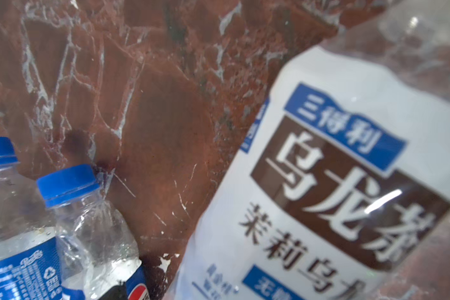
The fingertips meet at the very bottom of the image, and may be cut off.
How far does the arm still need to advance before the fingertips are even with the labelled bottle located at 100,258?
Around 3.4 cm to go.
What lateral offset separates the labelled bottle located at 100,258 from the gripper's fingertips?
Best guess: 7.4 cm left.
